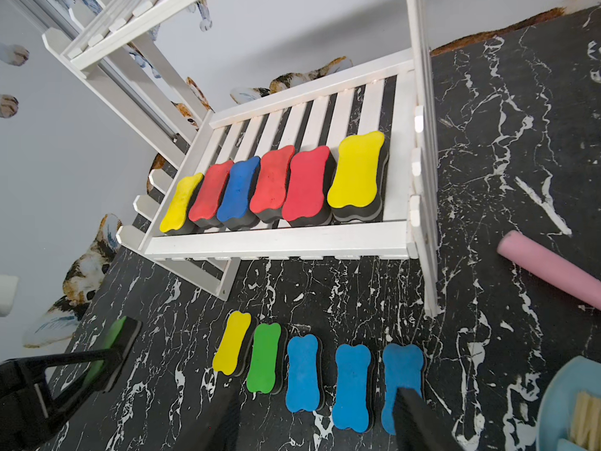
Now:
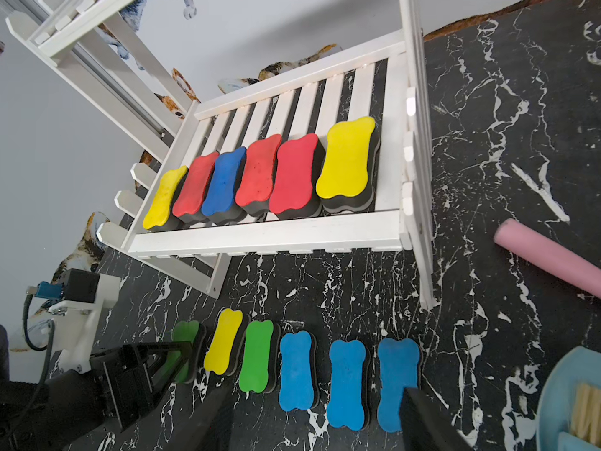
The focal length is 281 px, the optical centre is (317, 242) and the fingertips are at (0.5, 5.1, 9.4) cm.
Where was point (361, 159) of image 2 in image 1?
[370, 172]
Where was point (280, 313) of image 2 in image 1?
[287, 317]
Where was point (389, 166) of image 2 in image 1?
[397, 179]
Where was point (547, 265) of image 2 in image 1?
[549, 276]
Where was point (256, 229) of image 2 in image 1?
[268, 235]
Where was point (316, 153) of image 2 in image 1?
[328, 164]
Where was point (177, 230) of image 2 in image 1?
[192, 234]
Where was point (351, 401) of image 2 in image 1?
[356, 404]
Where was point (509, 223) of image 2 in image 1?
[512, 234]
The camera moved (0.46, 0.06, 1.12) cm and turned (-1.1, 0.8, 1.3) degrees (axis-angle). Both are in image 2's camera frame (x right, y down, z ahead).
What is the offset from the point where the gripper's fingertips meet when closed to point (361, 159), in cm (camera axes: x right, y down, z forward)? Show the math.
Same point in image 1: (370, 172)
Lens distortion: small
With the camera's turn undone = (370, 172) rotated by (1.1, -0.8, -1.3) degrees = (365, 165)
Disparity in y = 165 − 159 = 6 px, too small to triangulate
Estimated depth ≈ 20.2 cm
Right of the camera ≈ 3.2 cm
Down from the camera ≈ -5.6 cm
From the fingertips = (right, down, depth) − fingertips = (3.2, -5.6, 20.2) − (0.5, 5.1, 9.4) = (2.7, -10.7, 10.8) cm
Between the fingers? no
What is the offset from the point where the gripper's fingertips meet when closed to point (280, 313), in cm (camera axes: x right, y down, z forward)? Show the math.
Same point in image 1: (287, 317)
Lens distortion: small
With the camera's turn undone = (287, 317) rotated by (1.1, -0.8, -1.3) degrees = (285, 312)
Disparity in x = 285 − 280 = 5 px, too small to triangulate
Estimated depth ≈ 35.4 cm
Right of the camera ≈ -4.7 cm
Down from the camera ≈ 8.3 cm
From the fingertips = (right, down, depth) − fingertips = (-4.7, 8.3, 35.4) − (0.5, 5.1, 9.4) = (-5.2, 3.2, 26.0) cm
Between the fingers? no
